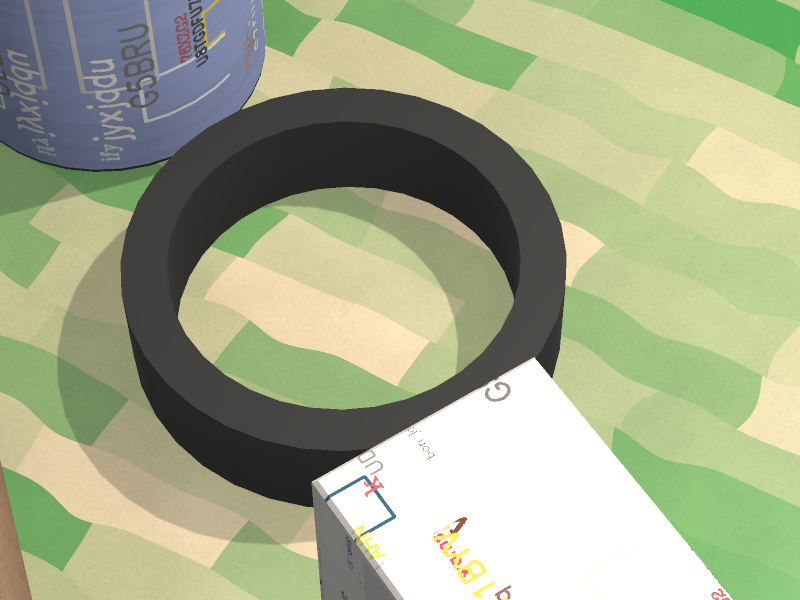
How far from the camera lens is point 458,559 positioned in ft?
1.149

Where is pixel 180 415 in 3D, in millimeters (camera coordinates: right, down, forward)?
(-46, 24, 464)

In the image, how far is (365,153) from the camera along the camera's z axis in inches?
19.89

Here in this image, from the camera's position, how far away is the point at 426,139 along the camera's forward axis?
1.622 feet

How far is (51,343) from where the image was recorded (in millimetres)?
492

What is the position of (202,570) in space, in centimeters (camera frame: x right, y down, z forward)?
(-4.1, 5.6, 45.9)

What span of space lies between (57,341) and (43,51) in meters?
0.064

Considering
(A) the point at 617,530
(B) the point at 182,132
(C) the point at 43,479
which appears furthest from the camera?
(B) the point at 182,132

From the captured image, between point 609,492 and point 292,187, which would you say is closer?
point 609,492

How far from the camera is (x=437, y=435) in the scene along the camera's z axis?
14.31 inches

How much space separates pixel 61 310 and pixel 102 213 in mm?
28

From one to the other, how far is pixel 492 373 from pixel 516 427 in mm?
94

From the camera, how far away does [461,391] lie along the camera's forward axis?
455mm

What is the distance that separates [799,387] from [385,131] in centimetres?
10.8

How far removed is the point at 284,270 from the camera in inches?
19.79

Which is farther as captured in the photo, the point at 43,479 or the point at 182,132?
the point at 182,132

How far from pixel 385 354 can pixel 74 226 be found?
0.080 m

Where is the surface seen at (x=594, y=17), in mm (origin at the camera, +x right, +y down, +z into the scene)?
(48, -70, 545)

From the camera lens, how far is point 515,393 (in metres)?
0.368

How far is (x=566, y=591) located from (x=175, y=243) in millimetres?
167

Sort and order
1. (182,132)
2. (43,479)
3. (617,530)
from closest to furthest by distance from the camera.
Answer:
(617,530) < (43,479) < (182,132)

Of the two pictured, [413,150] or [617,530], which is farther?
[413,150]

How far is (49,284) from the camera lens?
1.644 ft
